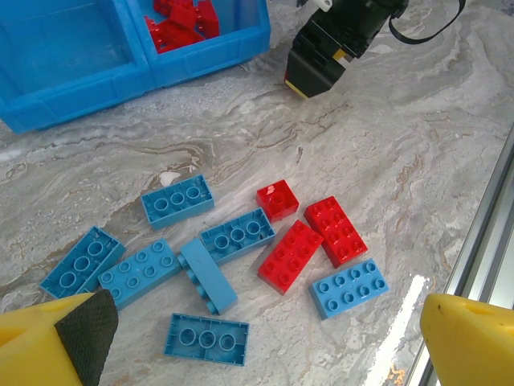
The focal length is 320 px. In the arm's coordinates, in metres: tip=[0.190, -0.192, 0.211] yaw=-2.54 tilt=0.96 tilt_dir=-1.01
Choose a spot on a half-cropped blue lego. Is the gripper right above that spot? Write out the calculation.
Half-cropped blue lego: at (97, 252)
Spot straight below the gripper: (254, 350)
Error right in the image ≈ -0.143 m
Error up in the image ≈ 0.078 m
Image right, in the arm's axes = (cos(yaw), sin(yaw)) = (cos(-2.54), sin(-2.54)) = (-0.824, -0.566)
Image up, in the arm's axes = (-sin(yaw), cos(yaw)) = (0.566, -0.824)
Move = error right × image right + error up × image up = -0.143 × (-0.824, -0.566) + 0.078 × (0.566, -0.824) = (0.162, 0.017) m
Goal = tip + move = (0.190, -0.192) + (0.162, 0.017) = (0.352, -0.175) m
Distance to move = √(0.162² + 0.017²) = 0.163 m
Lined up (within 0.02 m)? 0.163 ≥ 0.02, so no
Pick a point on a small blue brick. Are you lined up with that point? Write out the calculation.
Small blue brick: at (341, 291)
Spot straight below the gripper: (254, 350)
Error right in the image ≈ 0.076 m
Error up in the image ≈ 0.047 m
Image right, in the arm's axes = (cos(yaw), sin(yaw)) = (cos(-2.54), sin(-2.54)) = (-0.824, -0.566)
Image up, in the arm's axes = (-sin(yaw), cos(yaw)) = (0.566, -0.824)
Move = error right × image right + error up × image up = 0.076 × (-0.824, -0.566) + 0.047 × (0.566, -0.824) = (-0.036, -0.082) m
Goal = tip + move = (0.190, -0.192) + (-0.036, -0.082) = (0.154, -0.274) m
Distance to move = √((-0.036)² + (-0.082)²) = 0.090 m
Lined up (within 0.02 m)? 0.090 ≥ 0.02, so no
